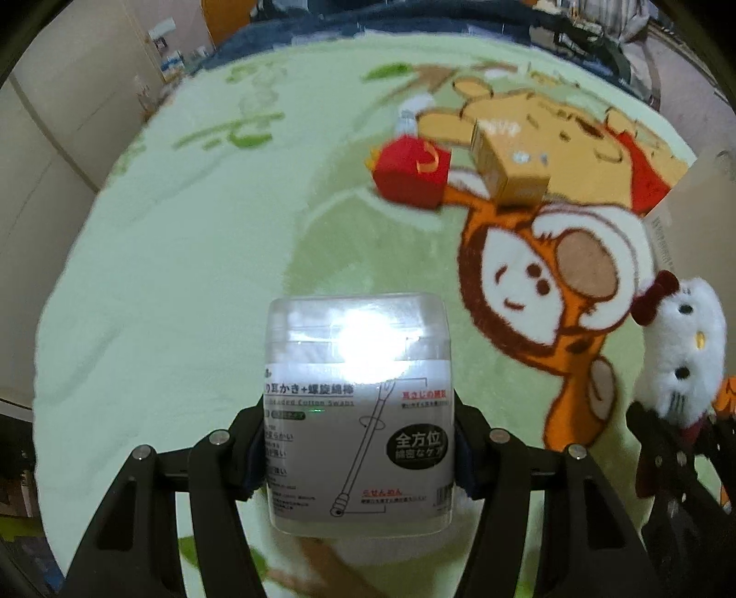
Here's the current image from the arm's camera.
Query: Check whether the distance from the camera to the spot at pixel column 190, row 319 is below 0.4 metres. Answer yes or no.
Result: yes
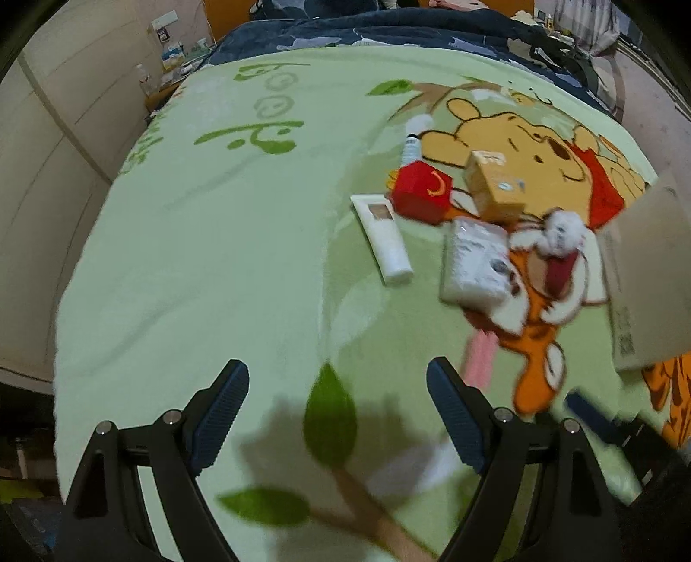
Query: Check whether the distance from the camera to the spot at pixel column 433, row 458 is below 0.4 metres. Answer yes or no.
Result: yes
